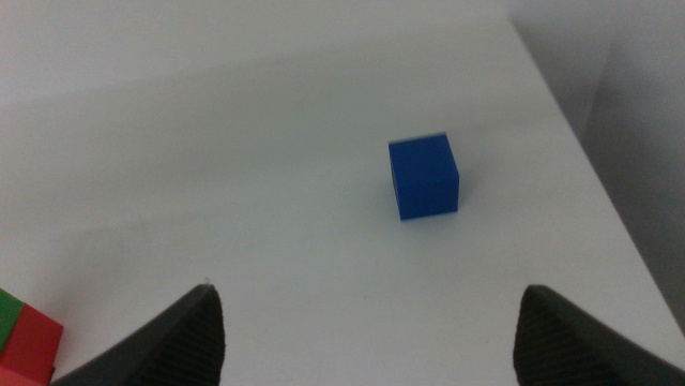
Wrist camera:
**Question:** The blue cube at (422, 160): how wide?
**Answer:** roughly 50 millimetres

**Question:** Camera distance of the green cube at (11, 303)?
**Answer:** roughly 347 millimetres

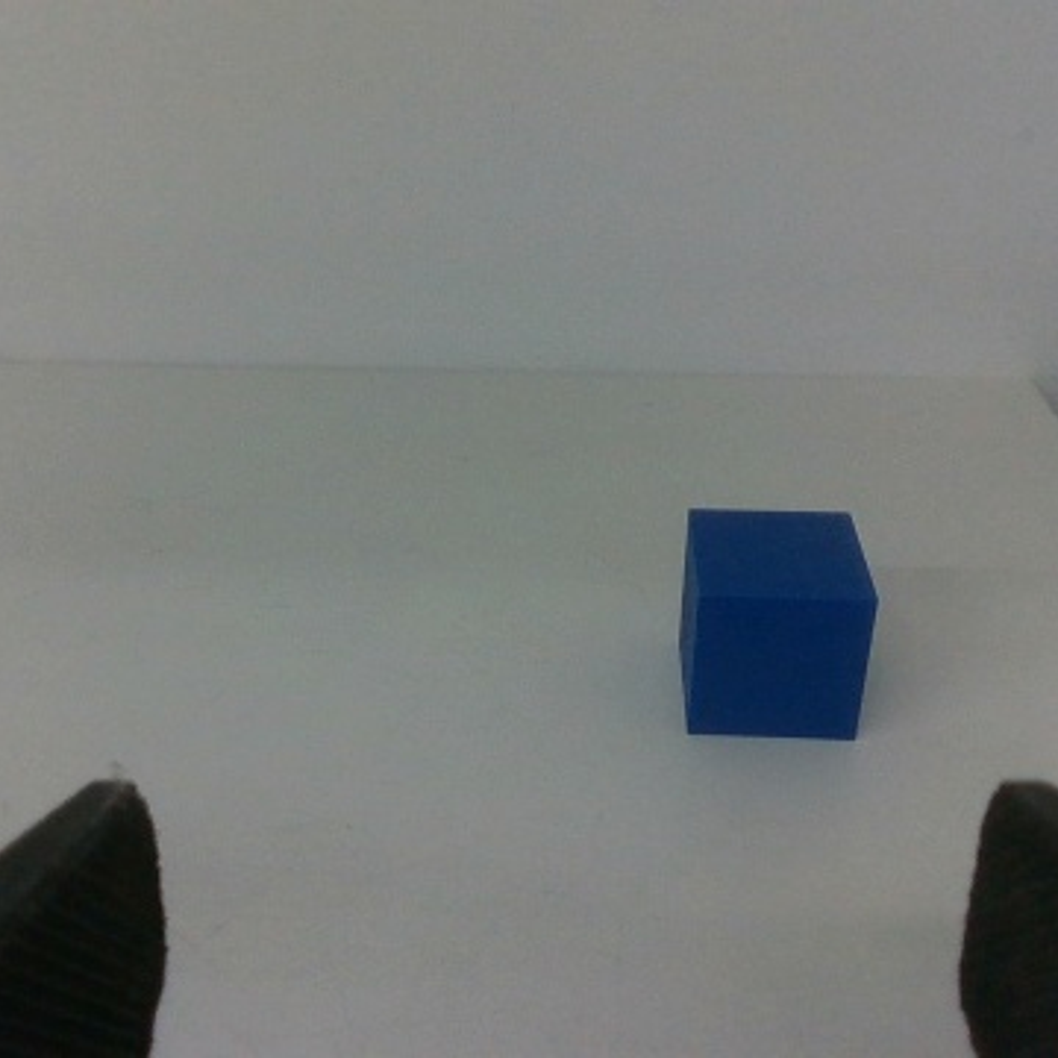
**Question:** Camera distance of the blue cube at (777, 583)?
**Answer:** roughly 368 millimetres

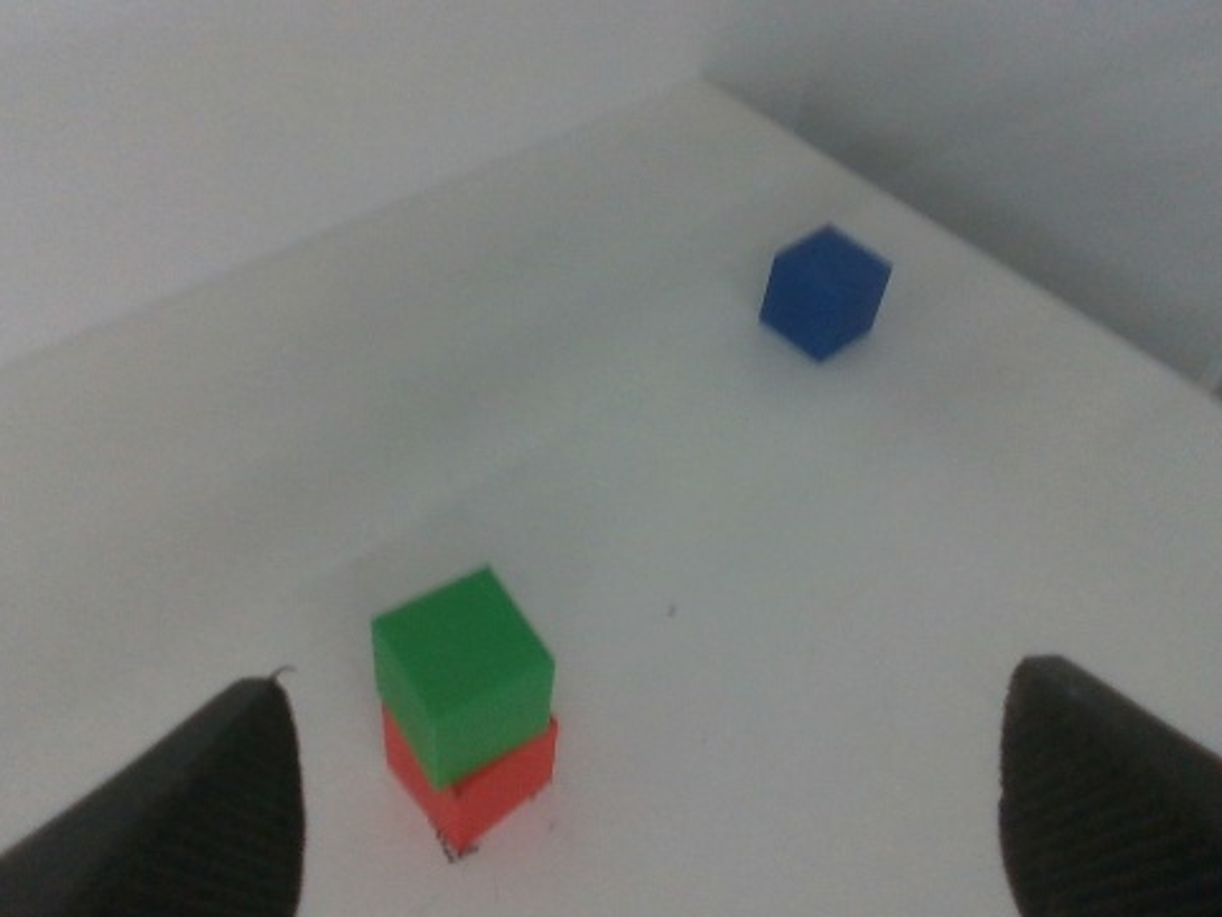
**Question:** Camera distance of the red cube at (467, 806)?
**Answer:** roughly 458 millimetres

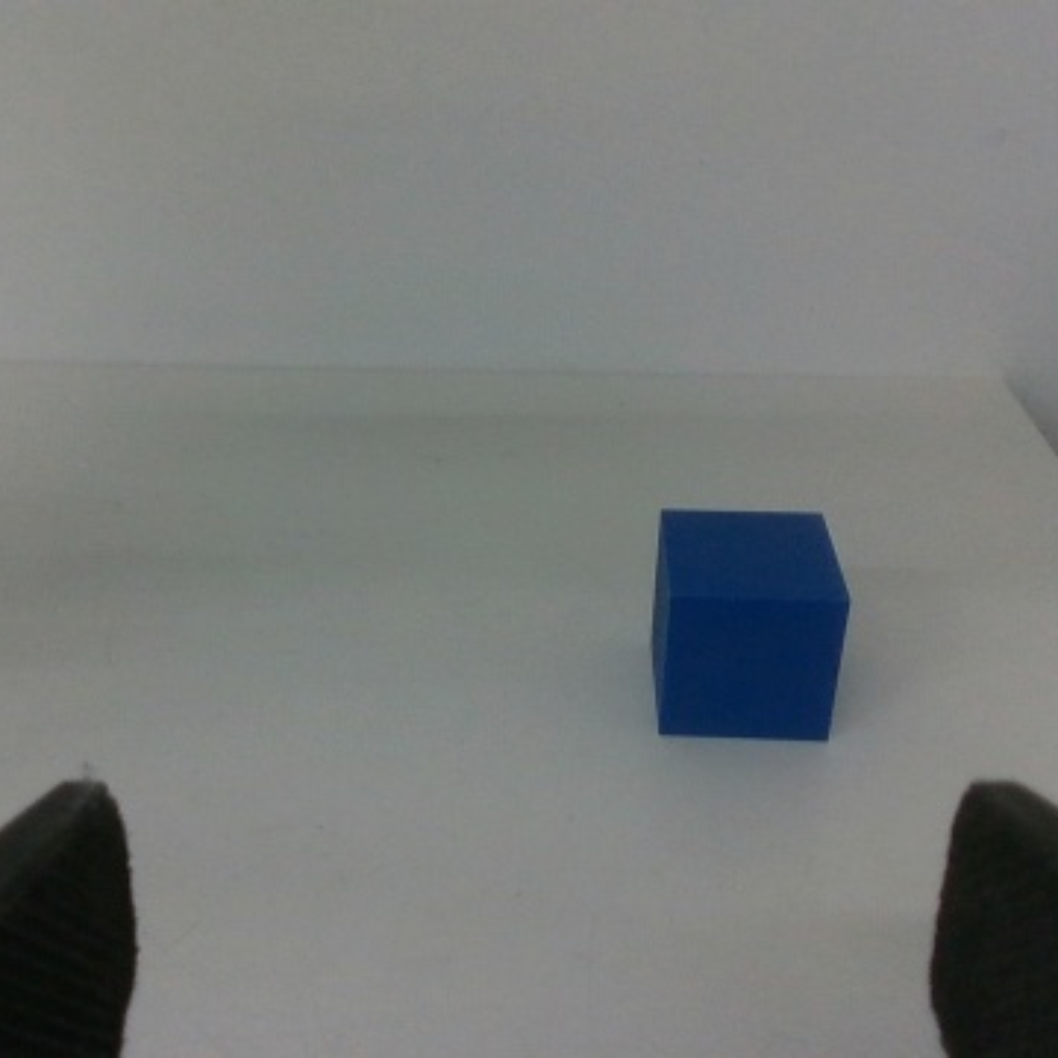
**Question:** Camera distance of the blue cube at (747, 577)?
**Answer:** roughly 371 millimetres

